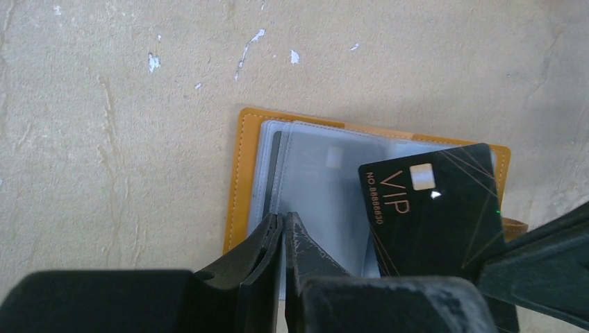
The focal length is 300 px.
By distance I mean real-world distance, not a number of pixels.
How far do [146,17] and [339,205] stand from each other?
0.13 m

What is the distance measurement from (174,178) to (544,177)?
0.840 feet

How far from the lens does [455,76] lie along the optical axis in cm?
19.2

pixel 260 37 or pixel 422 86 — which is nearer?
pixel 260 37

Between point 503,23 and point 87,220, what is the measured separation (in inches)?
10.83

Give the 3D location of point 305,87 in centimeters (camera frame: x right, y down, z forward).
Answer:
(0.4, -4.5, 16.5)

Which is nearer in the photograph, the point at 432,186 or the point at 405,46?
the point at 432,186

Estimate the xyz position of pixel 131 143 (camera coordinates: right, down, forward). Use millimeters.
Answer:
(-81, -12, 143)

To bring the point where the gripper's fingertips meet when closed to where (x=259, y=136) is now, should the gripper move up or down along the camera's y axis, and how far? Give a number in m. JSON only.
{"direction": "up", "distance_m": 0.042}

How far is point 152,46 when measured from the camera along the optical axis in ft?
0.47

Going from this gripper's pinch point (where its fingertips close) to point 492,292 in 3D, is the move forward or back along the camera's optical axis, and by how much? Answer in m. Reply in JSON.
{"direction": "back", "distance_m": 0.028}

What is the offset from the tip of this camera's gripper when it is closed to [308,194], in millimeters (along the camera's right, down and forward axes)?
(13, -11, 12)

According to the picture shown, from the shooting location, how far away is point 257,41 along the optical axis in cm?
15.6

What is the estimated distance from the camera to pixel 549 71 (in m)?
0.21

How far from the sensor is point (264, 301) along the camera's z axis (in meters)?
0.08

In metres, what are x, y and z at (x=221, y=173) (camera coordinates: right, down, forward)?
(-0.041, 0.002, 0.156)

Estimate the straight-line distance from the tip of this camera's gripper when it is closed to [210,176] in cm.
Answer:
4.4

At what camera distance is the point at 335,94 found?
0.558ft

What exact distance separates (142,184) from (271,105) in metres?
0.08

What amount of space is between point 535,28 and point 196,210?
0.836 feet

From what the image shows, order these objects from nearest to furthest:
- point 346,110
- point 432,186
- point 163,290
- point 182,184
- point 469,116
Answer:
point 163,290
point 432,186
point 182,184
point 346,110
point 469,116

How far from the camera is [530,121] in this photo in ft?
0.70

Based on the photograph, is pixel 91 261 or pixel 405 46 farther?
pixel 405 46

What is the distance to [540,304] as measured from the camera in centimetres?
11.5

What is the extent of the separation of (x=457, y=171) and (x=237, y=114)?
0.11 m

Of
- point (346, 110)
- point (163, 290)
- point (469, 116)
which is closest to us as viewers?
point (163, 290)

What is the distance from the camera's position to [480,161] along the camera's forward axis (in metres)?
0.12
